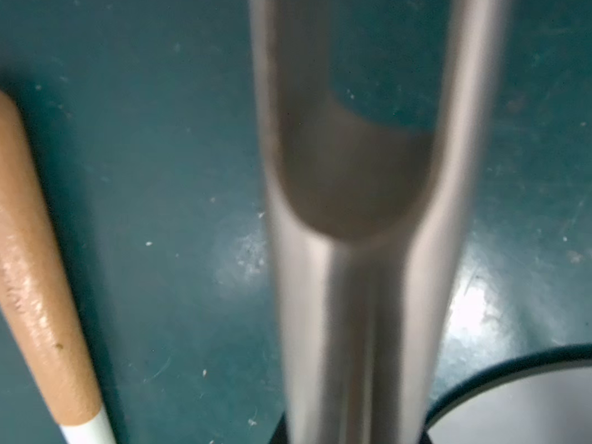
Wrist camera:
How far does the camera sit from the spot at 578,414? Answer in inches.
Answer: 4.7 inches
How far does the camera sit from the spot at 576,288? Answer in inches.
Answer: 4.0 inches
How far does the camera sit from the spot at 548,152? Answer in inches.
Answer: 3.4 inches
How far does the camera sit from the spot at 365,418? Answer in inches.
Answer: 3.4 inches
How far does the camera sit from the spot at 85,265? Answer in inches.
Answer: 5.6 inches
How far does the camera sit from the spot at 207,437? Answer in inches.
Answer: 6.9 inches
